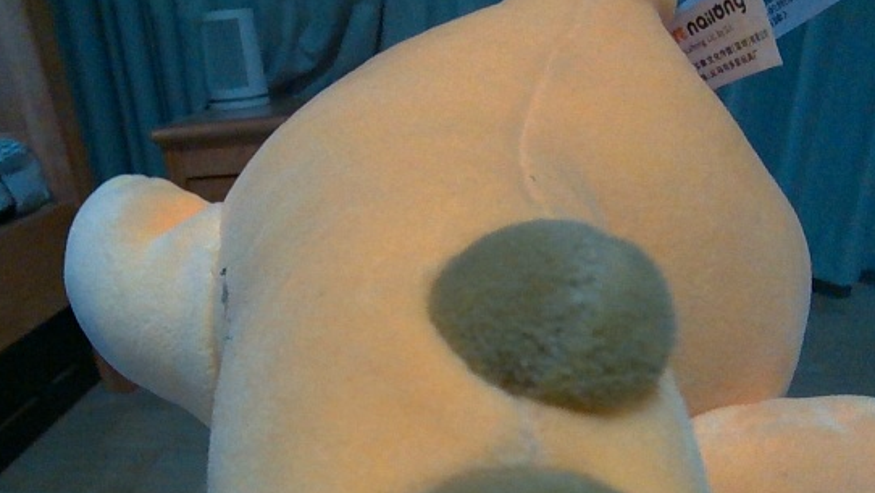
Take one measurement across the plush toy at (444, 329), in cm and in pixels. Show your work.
Physical size: about 14.1 cm
Edge pixels: (86, 331), (803, 328)
Size in pixels = sqrt((803 - 86)^2 + (331 - 328)^2) = 717 px
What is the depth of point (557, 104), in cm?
10.6
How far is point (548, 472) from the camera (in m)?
0.06
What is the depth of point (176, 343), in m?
0.12
